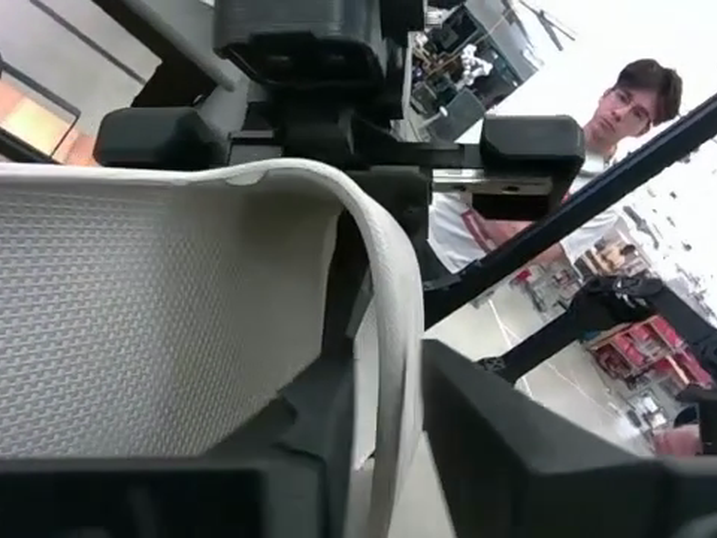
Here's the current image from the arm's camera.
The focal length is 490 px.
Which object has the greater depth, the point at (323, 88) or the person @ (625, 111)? That's the person @ (625, 111).
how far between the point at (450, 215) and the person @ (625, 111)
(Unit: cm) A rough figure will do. My estimate is 56 cm.
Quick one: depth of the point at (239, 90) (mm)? 839 mm, roughly.
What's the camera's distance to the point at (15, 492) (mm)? 34 mm or so.
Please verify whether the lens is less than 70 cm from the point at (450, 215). No
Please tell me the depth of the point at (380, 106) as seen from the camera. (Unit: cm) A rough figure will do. The depth is 18 cm.
